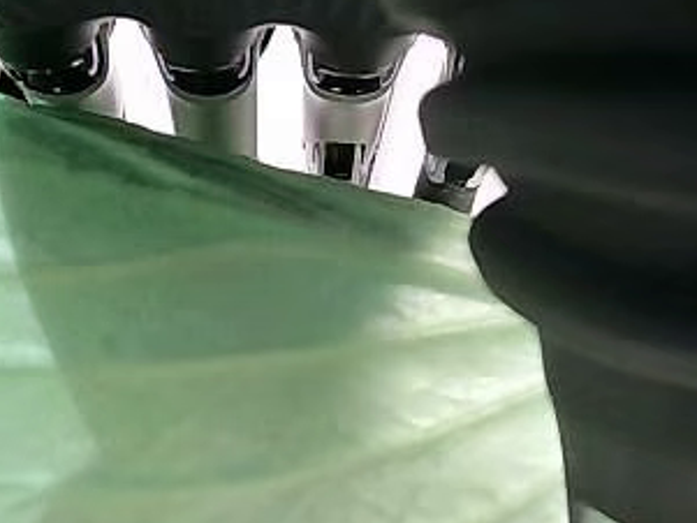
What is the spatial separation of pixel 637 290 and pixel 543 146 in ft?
0.046

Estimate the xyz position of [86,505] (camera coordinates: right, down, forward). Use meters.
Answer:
(-0.045, 0.042, 0.117)

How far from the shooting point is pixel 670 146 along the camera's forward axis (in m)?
0.056

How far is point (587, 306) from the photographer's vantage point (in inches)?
2.51

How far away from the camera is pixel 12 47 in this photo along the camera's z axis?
0.348 ft

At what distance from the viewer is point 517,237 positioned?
0.224 feet

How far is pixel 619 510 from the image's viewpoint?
71mm

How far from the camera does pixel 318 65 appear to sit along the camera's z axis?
4.84 inches

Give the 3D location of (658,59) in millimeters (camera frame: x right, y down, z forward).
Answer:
(21, -13, 56)

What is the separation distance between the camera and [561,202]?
64 millimetres

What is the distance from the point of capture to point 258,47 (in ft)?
0.387

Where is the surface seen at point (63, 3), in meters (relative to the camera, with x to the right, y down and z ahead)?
(-0.034, -0.030, 0.093)

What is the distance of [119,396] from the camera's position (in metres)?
0.123
